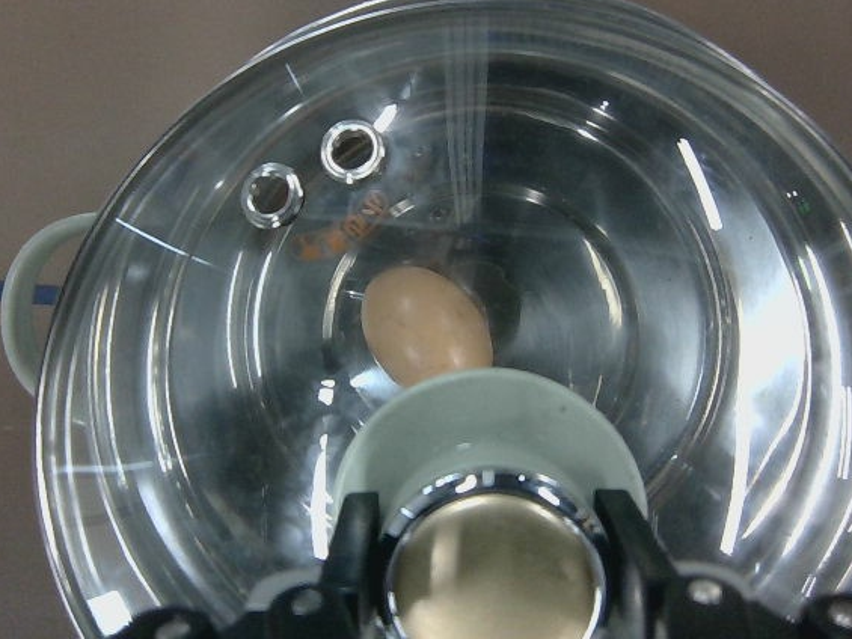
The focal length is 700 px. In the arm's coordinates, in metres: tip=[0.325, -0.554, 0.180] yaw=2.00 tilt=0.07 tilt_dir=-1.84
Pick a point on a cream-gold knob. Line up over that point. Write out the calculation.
Cream-gold knob: at (490, 579)
Where the gripper would land: (484, 529)
Gap right in the image ≈ 0.001 m
Gap up in the image ≈ 0.005 m, after correcting for the viewing angle (in raw pixels, the point is below the landing spot)
Image right, in the arm's axes = (cos(yaw), sin(yaw)) = (cos(2.00), sin(2.00)) = (-0.416, 0.909)
Image up, in the arm's axes = (-sin(yaw), cos(yaw)) = (-0.909, -0.416)
Move = gap right * image right + gap up * image up = 0.001 * (-0.416, 0.909) + 0.005 * (-0.909, -0.416) = (-0.005, -0.001) m
Goal = tip + move = (0.325, -0.554) + (-0.005, -0.001) = (0.320, -0.555) m
Distance to move = sqrt((-0.005)^2 + (-0.001)^2) = 0.005 m
Lined up already (within 0.02 m)? 0.005 < 0.02, so yes
